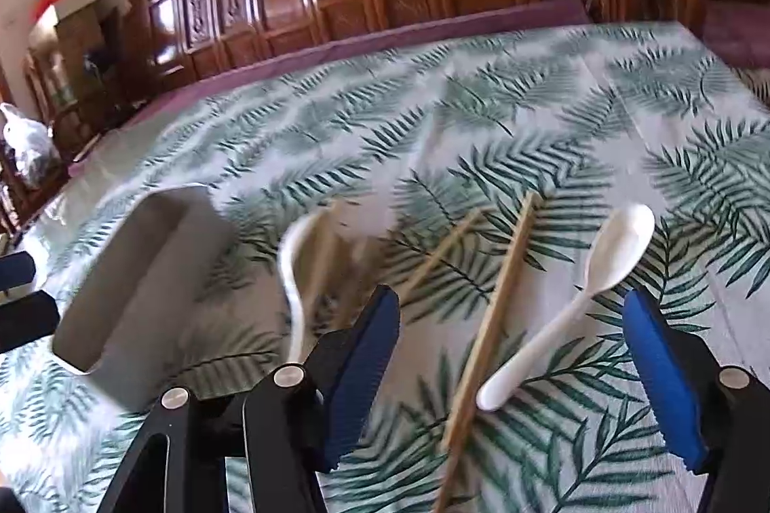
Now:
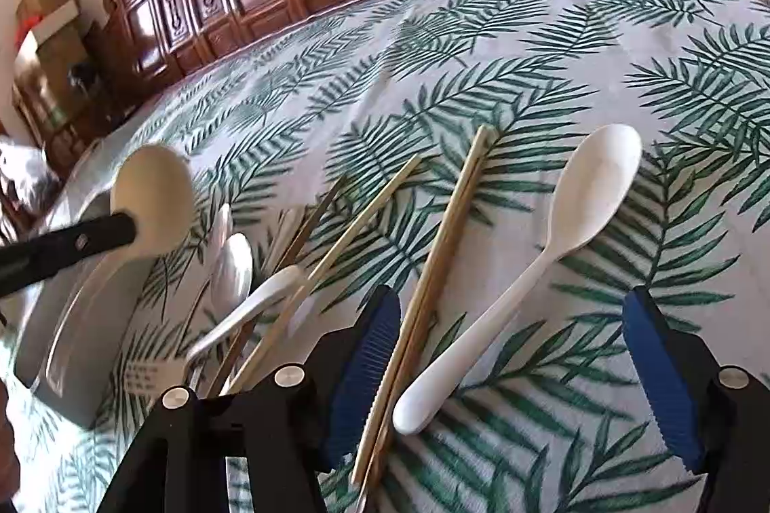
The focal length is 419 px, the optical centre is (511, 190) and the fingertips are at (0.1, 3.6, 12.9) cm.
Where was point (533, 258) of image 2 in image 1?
[574, 295]
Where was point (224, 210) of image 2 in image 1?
[292, 230]
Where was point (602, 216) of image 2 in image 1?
[624, 269]
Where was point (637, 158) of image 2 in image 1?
[651, 231]
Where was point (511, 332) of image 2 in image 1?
[560, 344]
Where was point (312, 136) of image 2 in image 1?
[373, 175]
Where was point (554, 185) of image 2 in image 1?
[589, 244]
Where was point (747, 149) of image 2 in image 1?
[728, 227]
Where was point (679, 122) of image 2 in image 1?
[680, 202]
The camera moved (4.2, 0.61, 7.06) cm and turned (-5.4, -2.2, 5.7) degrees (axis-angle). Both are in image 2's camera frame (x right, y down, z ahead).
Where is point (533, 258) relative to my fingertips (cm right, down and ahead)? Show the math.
In image 1: (574, 295)
Lens distortion: small
Without the rotation = (574, 295) rotated by (5.4, 2.2, -5.7) degrees = (597, 247)
Parallax in x = 597 − 533 = 64 px
Pixels from centre = 597 − 511 = 86 px
Depth = (focal length × move right − pixels from centre × move ahead) ÷ parallax = (419 × 4.2 − 86 × 7.06) ÷ 64 = (1759.8 − 607.16) ÷ 64 = 1152.64 ÷ 64 = 18.0 cm
Right of the camera = (x − centre x) × depth ÷ focal length = (533 − 511) × 18.0 ÷ 419 = 0.9 cm
Down from the camera = (y − centre y) × depth ÷ focal length = (258 − 190) × 18.0 ÷ 419 = 2.9 cm
Offset = (right, down, depth) − fingertips = (0.9, 2.9, 18.0) − (0.1, 3.6, 12.9) = (0.8, -0.7, 5.1) cm
Would the fingertips close on that exact spot? no
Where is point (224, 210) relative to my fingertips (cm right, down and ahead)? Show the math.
In image 1: (292, 230)
Lens distortion: too large to triangulate
Depth ≈ 22.6 cm
Right of the camera ≈ -18.6 cm
Down from the camera ≈ 1.3 cm
Offset = (right, down, depth) − fingertips = (-18.6, 1.3, 22.6) − (0.1, 3.6, 12.9) = (-18.7, -2.3, 9.7) cm
Would the fingertips close on that exact spot? no
